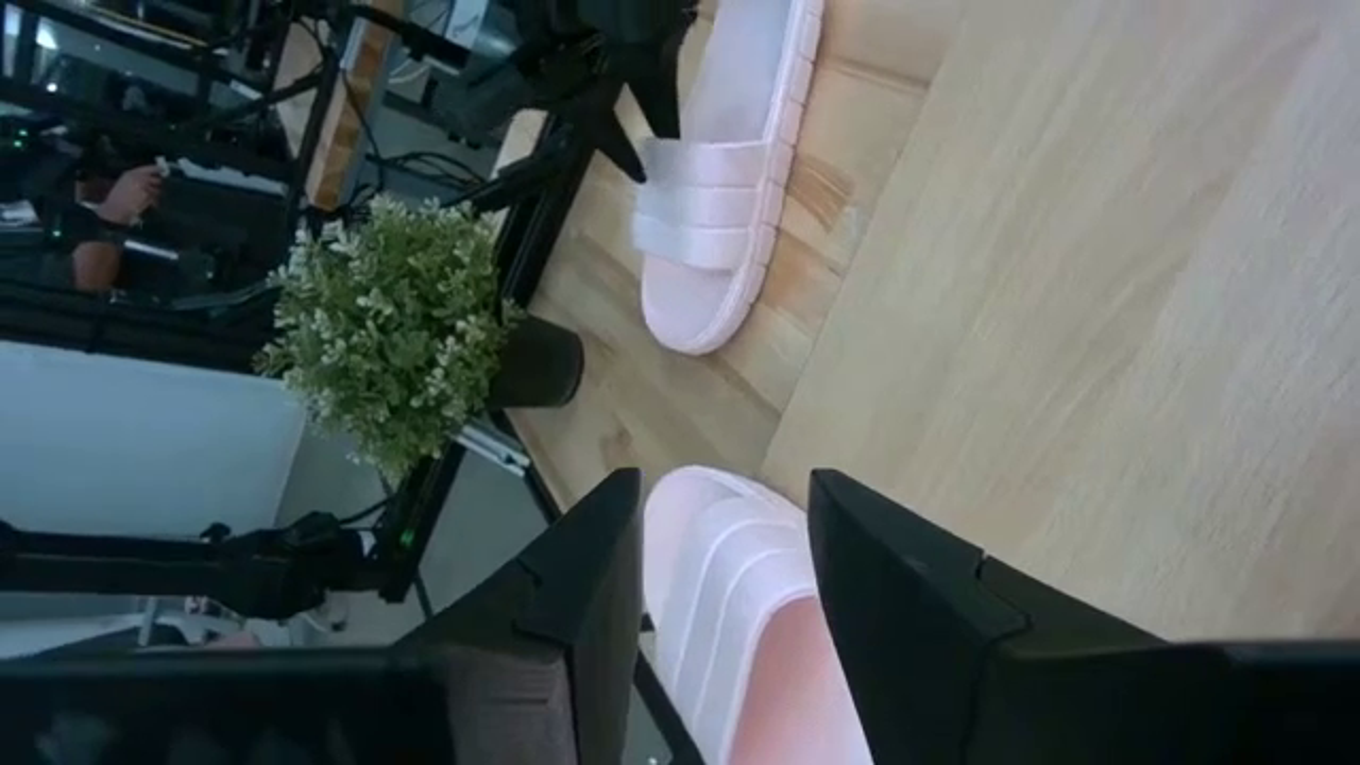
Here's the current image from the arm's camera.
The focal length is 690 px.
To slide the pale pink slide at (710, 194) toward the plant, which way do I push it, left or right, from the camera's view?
left
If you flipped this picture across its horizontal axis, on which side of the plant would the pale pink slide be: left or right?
right
